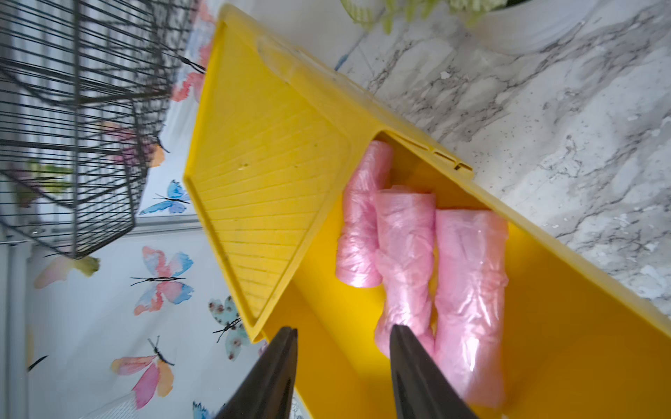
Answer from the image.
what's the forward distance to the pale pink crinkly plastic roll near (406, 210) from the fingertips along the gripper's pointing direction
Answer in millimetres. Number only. 62
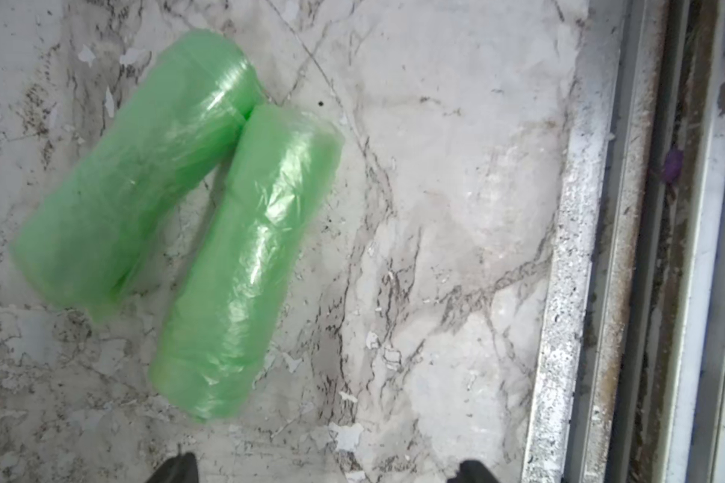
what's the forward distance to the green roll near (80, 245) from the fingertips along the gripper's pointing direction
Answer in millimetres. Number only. 68
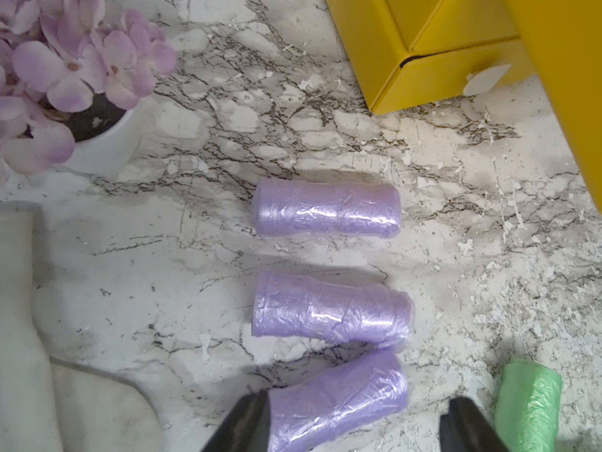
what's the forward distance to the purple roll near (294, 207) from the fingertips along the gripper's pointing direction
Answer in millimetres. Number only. 157
